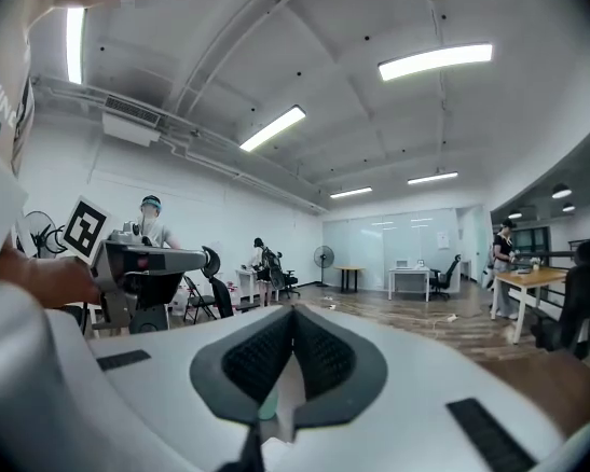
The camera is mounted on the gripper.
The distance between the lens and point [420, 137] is 279.1 centimetres.
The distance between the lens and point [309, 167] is 458.7 centimetres.
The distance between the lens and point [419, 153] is 325.5 centimetres.
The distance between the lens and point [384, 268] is 446.7 centimetres.
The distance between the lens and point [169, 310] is 235.9 centimetres.
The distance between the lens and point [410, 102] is 197.9 centimetres.
